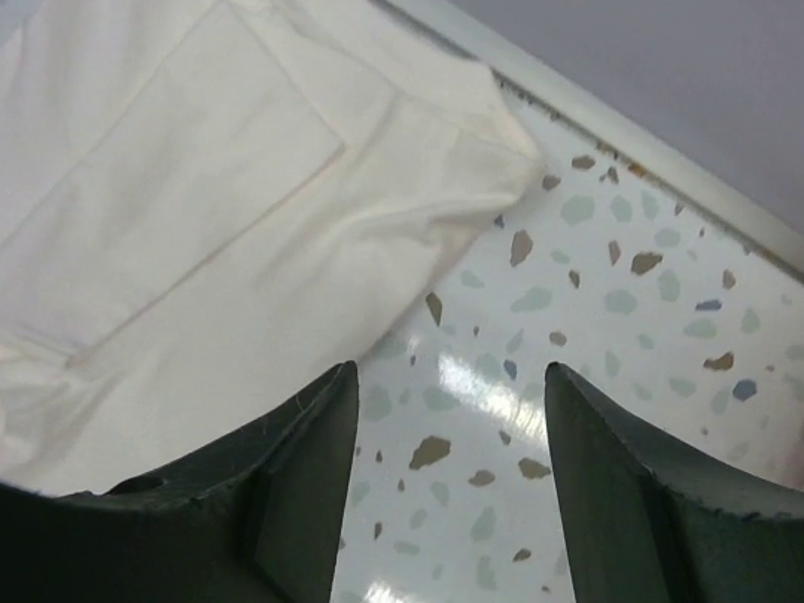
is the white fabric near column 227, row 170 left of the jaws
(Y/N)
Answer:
Y
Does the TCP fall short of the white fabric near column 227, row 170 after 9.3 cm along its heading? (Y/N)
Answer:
Y
